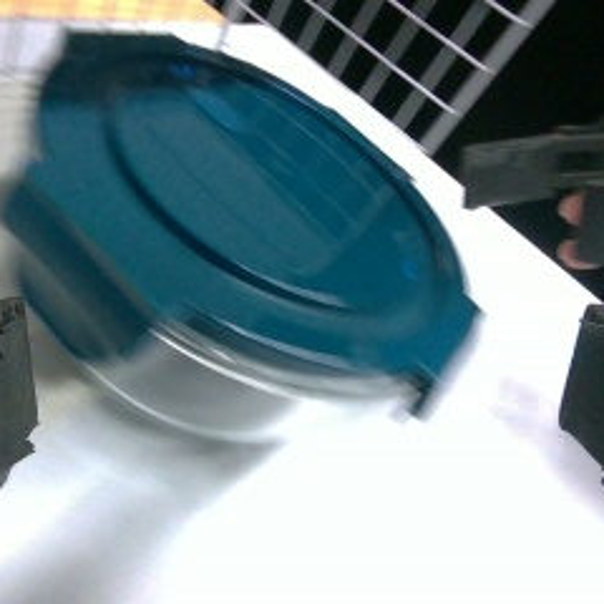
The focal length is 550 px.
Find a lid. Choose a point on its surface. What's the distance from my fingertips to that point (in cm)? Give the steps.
Where the fingertips would meet: at (293, 338), depth ≈ 11.4 cm
Lid: at (247, 217), depth ≈ 16.3 cm
Ahead = object depth − fingertip depth = 16.3 − 11.4 = 4.9 cm
Right of the fingertips ≈ -0.9 cm
Down from the fingertips ≈ -3.3 cm
Distance = √(ahead² + right² + down²) = √(4.9² + (-0.9)² + (-3.3)²) = 6.0 cm
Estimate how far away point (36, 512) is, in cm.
15.4
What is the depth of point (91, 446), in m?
0.174
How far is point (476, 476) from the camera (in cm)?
24.7
